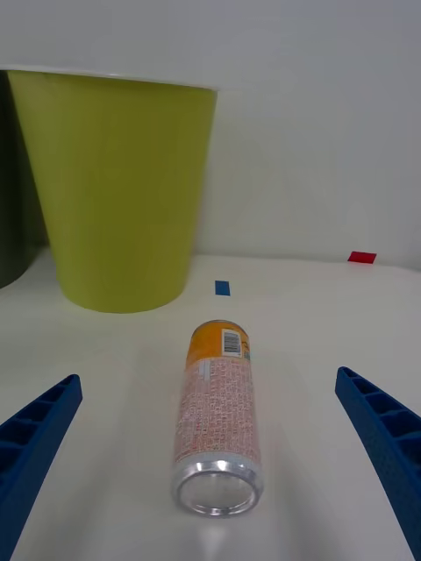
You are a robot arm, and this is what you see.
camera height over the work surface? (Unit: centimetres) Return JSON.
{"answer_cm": 22.1}
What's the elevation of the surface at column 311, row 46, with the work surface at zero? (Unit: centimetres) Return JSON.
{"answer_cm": 28.5}
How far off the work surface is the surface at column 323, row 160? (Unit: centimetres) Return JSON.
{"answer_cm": 15.5}
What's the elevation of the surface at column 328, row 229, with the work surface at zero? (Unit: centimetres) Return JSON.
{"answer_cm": 5.3}
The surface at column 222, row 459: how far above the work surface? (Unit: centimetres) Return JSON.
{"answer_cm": 5.2}
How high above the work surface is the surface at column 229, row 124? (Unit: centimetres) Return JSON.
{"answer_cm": 19.0}
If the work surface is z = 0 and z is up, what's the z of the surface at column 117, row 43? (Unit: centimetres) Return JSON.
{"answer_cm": 26.6}
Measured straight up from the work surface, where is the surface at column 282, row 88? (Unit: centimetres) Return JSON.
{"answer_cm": 23.8}
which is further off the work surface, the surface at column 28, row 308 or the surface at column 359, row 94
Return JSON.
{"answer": "surface at column 359, row 94"}
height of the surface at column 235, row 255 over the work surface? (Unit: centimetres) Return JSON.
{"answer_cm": 0.0}
